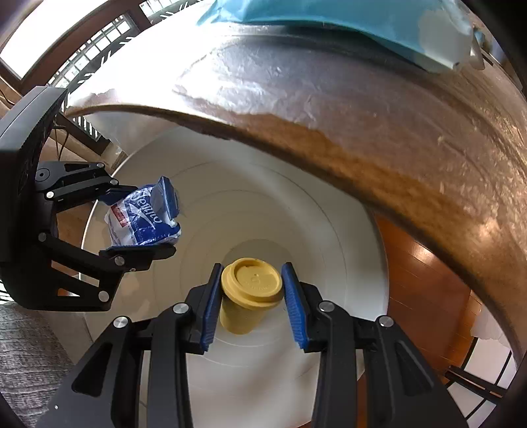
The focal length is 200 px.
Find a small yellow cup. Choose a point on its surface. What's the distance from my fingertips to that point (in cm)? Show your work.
Where the fingertips would meet: pixel (255, 277), depth ~ 12.9 cm
Small yellow cup: pixel (251, 284), depth ~ 10.5 cm
Ahead = object depth - fingertip depth = 10.5 - 12.9 = -2.4 cm
Right of the fingertips ~ -0.2 cm
Down from the fingertips ~ -0.3 cm
Straight-line distance = sqrt(ahead**2 + right**2 + down**2) = sqrt((-2.4)**2 + (-0.2)**2 + (-0.3)**2) = 2.4 cm
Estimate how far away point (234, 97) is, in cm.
7.5
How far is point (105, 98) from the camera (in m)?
0.122
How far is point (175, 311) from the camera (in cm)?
7.2
